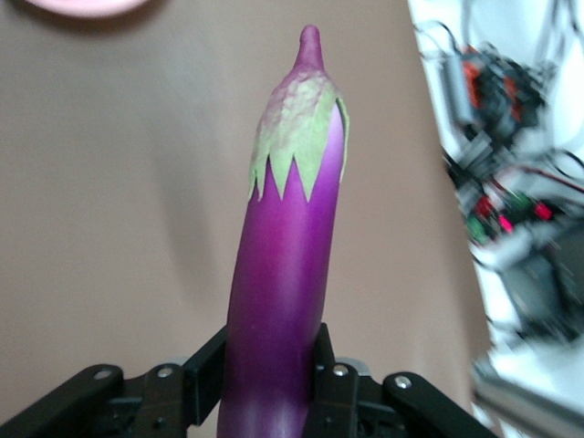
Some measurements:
Compared with the surface at (39, 109), is the surface at (259, 24) closer to the camera? (Y/N) -> N
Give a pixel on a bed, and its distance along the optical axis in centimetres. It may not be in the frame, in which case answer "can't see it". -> can't see it
Find the eggplant. Give the pixel, then the depth in centimetres. It may not be in the frame, in which case answer "can't see it". -> (287, 247), 12.9 cm
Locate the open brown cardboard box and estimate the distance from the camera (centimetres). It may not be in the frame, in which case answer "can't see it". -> can't see it
Looking at this photo, what's the depth of the surface at (15, 171)? -> roughly 35.7 cm
